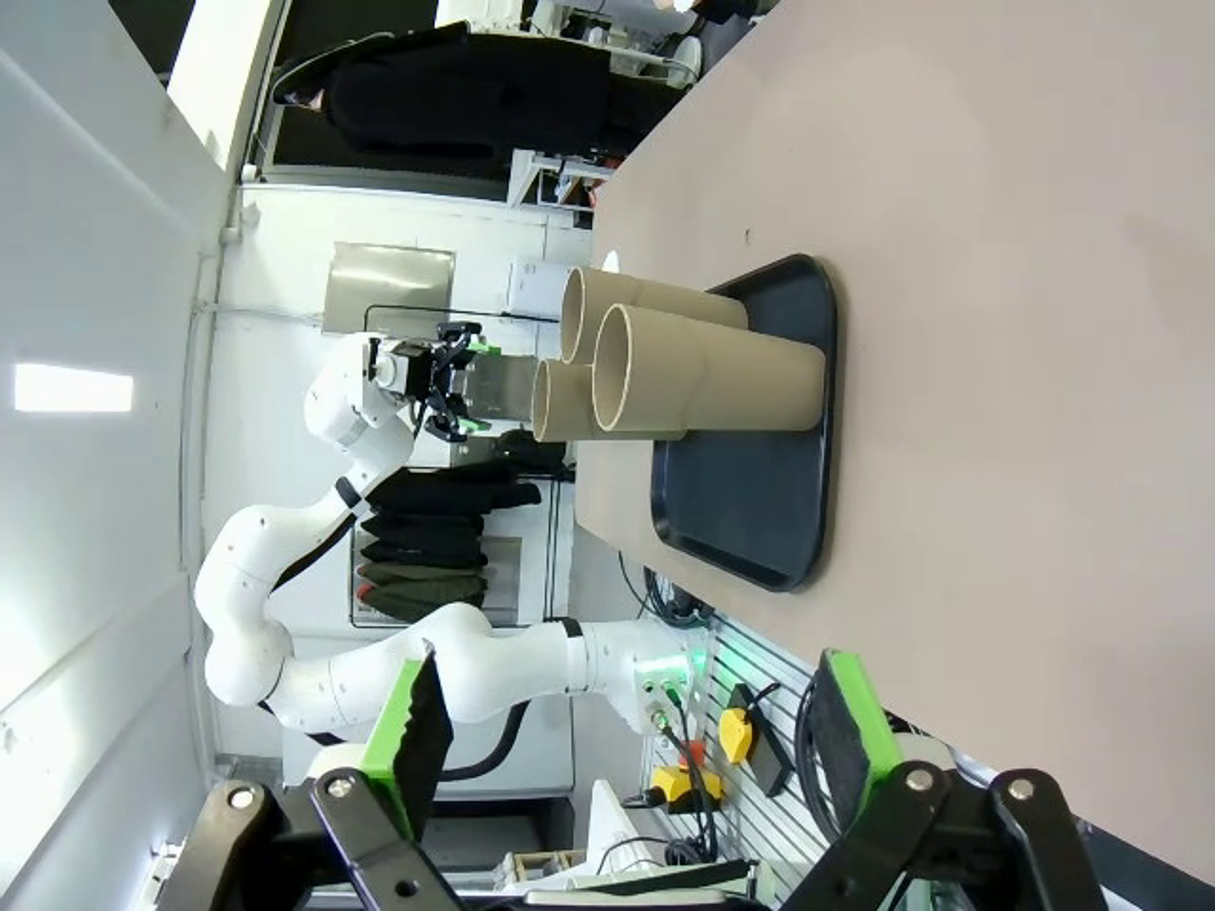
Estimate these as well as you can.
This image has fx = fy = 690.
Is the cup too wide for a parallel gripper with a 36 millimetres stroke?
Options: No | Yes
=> Yes
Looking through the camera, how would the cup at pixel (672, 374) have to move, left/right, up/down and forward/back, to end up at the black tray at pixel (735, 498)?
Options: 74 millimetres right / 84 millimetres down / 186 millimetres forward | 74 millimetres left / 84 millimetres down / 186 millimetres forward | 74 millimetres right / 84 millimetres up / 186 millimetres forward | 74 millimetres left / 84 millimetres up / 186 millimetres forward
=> 74 millimetres right / 84 millimetres down / 186 millimetres forward
